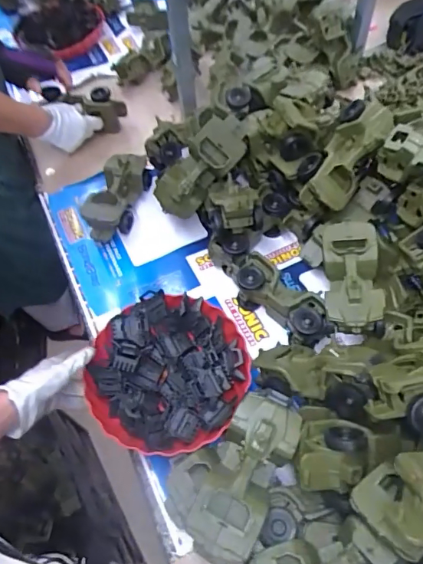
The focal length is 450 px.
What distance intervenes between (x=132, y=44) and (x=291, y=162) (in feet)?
2.195

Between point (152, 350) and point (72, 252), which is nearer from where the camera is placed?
point (152, 350)

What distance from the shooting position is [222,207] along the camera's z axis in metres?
0.707

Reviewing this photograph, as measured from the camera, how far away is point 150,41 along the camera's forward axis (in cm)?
108.1

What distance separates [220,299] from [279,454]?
316mm

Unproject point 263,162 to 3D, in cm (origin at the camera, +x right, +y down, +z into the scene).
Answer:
(9.8, -22.3, 83.4)

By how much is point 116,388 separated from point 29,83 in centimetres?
67.6

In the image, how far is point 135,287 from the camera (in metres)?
0.790

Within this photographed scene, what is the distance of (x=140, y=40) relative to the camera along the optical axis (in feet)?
3.696

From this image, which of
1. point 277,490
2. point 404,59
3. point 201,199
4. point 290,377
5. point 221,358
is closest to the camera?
point 277,490

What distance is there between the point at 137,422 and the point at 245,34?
93.5 centimetres

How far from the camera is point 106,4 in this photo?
1.221 m

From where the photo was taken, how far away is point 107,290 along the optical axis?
0.806m

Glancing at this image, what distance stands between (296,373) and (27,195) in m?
0.726

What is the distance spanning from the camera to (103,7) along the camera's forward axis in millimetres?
1215

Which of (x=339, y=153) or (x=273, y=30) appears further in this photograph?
(x=273, y=30)

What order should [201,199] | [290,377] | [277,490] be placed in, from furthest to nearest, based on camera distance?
[201,199], [290,377], [277,490]

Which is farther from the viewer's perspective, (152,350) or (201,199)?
(201,199)

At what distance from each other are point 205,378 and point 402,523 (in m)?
0.340

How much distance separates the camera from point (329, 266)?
66.5 centimetres

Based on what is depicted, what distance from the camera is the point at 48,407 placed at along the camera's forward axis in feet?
1.989

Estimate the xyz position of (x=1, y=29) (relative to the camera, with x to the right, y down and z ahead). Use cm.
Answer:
(-57.7, -69.2, 122.0)

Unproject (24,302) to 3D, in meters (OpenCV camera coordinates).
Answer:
(-0.525, 0.057, 1.247)
